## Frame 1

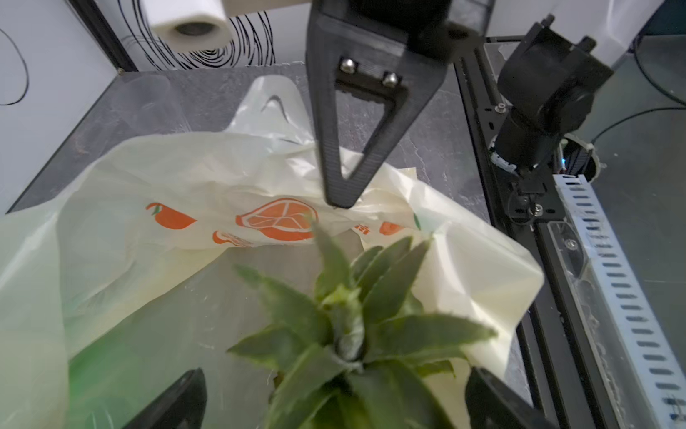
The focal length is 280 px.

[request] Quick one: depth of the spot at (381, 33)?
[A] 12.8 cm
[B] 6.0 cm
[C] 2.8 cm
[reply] A
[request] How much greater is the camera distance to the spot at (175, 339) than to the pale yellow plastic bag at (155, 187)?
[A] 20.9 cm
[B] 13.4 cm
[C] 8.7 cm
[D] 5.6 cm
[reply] B
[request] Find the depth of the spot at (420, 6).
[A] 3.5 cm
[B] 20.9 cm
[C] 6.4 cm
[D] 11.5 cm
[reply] D
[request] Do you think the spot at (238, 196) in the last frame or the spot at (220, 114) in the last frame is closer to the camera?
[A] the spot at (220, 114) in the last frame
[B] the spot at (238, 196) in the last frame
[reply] B
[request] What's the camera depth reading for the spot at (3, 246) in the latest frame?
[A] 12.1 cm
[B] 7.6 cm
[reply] A
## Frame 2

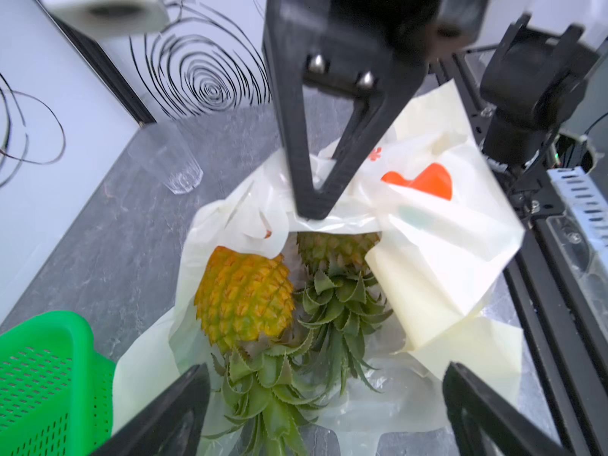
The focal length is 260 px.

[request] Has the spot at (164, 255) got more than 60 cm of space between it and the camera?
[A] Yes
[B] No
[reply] B
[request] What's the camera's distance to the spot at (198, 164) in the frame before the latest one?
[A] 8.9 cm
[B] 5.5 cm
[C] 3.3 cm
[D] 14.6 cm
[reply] D
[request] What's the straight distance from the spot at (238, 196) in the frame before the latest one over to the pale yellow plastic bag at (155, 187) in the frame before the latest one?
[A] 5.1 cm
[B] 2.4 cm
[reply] A
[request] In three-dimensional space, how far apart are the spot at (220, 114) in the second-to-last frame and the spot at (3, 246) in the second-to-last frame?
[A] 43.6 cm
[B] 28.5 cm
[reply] A
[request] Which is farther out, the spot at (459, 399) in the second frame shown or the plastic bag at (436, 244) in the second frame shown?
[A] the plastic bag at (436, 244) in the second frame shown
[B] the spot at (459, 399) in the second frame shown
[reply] A
